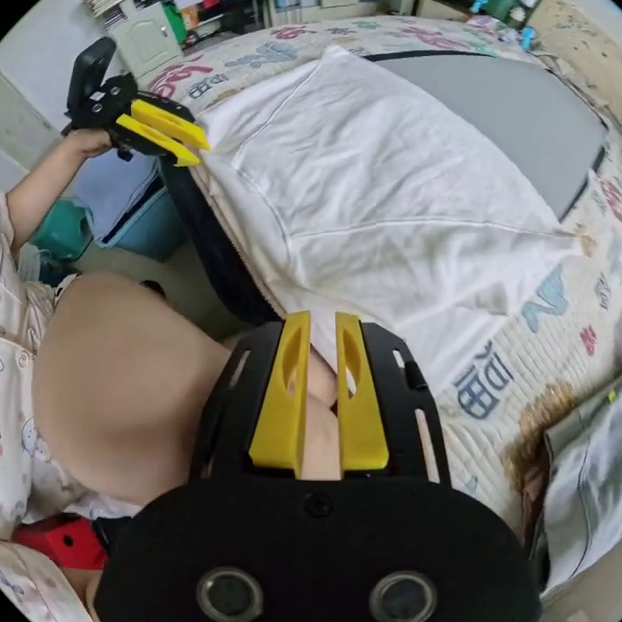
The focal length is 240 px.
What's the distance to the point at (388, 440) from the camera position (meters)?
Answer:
0.06 m
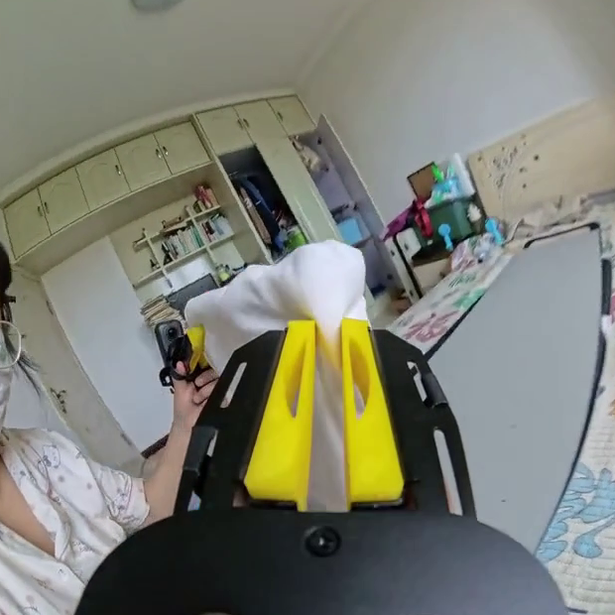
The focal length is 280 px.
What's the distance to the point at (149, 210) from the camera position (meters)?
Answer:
3.54 m
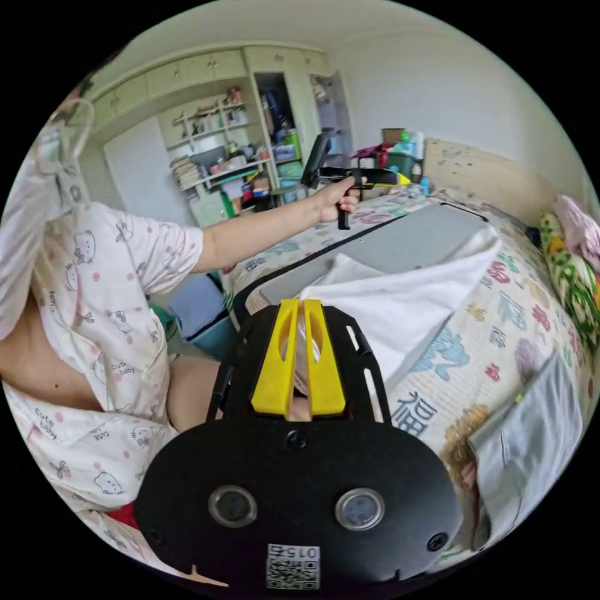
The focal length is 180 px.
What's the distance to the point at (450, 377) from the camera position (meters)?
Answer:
0.36 m
